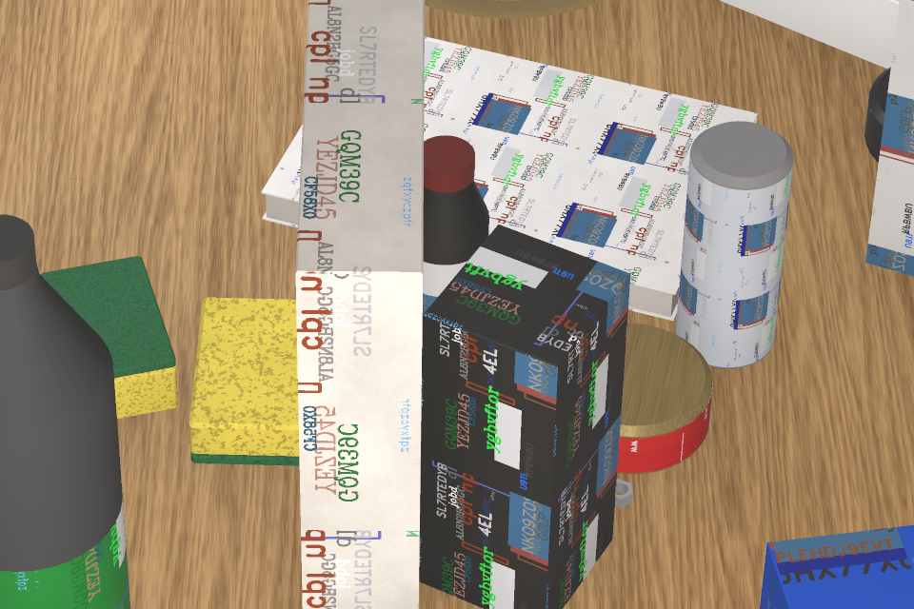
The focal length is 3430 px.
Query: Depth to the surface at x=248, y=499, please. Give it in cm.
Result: 175 cm.
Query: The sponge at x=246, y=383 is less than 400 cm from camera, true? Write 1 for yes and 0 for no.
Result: 1
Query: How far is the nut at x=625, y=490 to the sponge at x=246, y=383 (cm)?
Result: Somewhere around 20 cm.
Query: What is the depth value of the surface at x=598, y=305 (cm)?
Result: 159 cm from the camera.
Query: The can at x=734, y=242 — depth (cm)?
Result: I'd estimate 176 cm.
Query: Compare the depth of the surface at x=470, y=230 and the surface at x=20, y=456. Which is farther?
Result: That's the surface at x=470, y=230.
